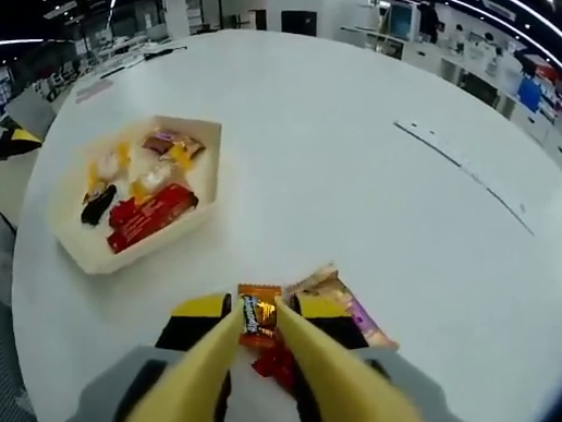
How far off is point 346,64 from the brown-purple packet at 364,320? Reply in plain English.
They're about 63.9 centimeters apart.
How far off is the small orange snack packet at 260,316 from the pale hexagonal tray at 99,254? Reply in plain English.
They're about 15.3 centimeters apart.
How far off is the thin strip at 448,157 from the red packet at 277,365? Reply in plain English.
They're about 32.9 centimeters apart.
